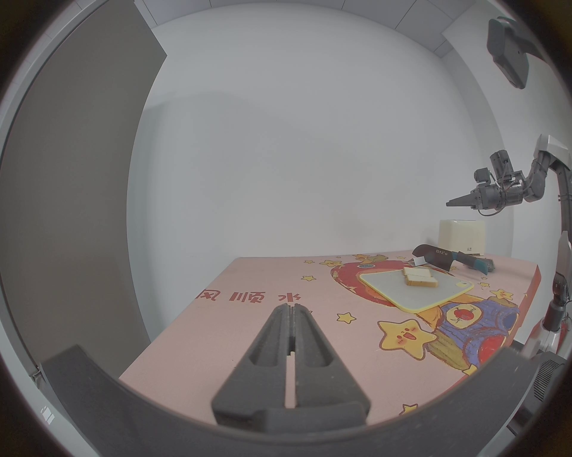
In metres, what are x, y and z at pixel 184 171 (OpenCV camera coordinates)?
(-0.435, -0.237, 0.567)

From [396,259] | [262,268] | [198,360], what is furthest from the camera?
[396,259]

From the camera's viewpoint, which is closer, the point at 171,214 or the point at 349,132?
the point at 171,214

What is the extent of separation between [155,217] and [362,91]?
118.4cm

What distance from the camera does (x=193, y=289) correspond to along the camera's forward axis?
586 millimetres

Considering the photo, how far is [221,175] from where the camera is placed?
585mm

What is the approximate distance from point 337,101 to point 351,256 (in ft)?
2.39

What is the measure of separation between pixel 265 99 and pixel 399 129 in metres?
0.70

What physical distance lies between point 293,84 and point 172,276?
105.1 centimetres

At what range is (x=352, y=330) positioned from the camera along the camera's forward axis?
7.14 inches

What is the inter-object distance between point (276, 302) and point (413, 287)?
11.79 inches

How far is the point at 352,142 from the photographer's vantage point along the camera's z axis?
628 mm

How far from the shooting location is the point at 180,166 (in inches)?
22.21

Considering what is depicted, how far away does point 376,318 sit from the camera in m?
0.20

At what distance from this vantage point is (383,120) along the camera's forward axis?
0.63m

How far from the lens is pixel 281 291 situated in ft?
1.02

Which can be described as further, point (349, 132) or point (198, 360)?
point (349, 132)

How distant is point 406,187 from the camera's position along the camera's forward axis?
0.67 m

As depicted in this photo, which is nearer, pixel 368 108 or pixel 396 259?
pixel 396 259

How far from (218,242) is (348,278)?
489mm

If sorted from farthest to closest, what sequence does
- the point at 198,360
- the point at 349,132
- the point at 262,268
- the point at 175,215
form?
the point at 349,132, the point at 175,215, the point at 262,268, the point at 198,360

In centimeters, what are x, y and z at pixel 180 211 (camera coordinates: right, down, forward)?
(-44.5, -6.6, 57.3)

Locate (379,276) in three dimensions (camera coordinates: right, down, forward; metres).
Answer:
(0.240, 0.128, 0.365)
